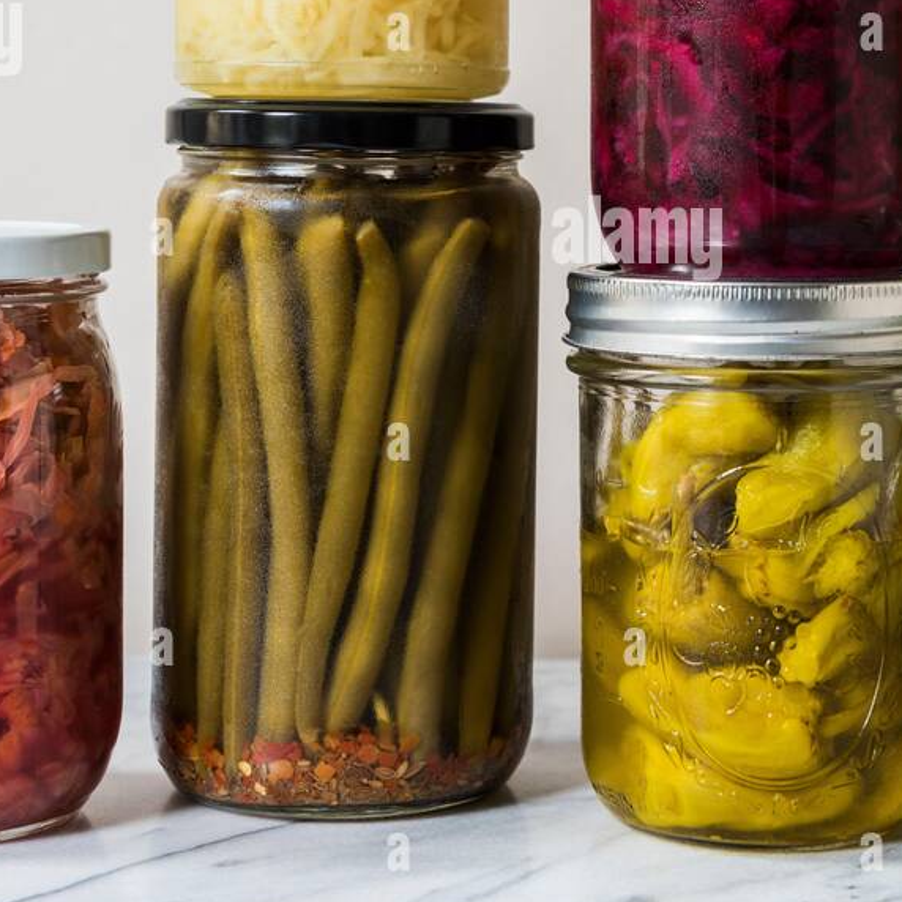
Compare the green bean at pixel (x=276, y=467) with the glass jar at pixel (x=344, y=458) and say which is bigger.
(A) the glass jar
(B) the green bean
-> A
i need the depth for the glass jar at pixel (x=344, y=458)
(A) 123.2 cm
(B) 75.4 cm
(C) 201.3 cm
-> B
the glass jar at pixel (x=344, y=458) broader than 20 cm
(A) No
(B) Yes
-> A
